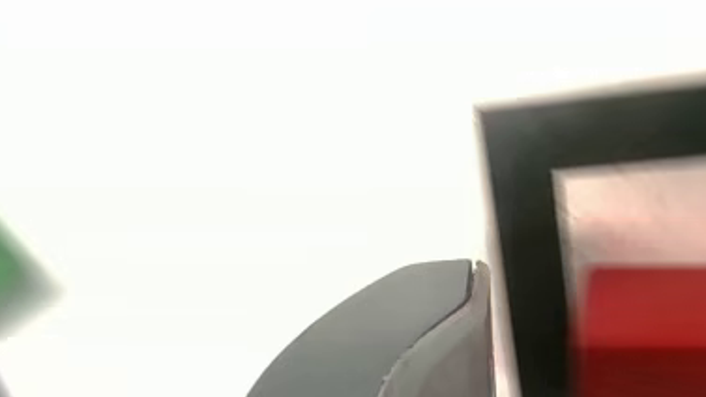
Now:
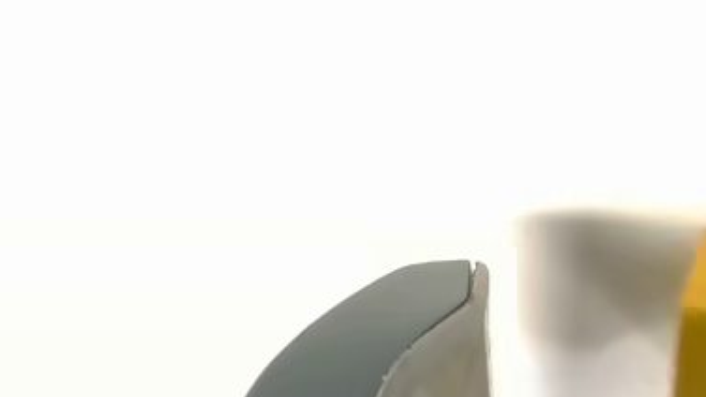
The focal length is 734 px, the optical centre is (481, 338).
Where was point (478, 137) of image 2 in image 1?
out of view
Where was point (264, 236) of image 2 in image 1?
out of view
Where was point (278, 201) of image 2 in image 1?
out of view
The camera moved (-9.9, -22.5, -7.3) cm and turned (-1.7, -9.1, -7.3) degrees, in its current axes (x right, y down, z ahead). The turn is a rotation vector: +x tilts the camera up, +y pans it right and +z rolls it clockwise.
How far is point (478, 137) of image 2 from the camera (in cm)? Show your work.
In image 1: out of view, so can't triangulate
Estimated depth ≈ 16.3 cm
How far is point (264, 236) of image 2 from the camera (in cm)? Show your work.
In image 1: out of view, so can't triangulate
Estimated depth ≈ 20.1 cm
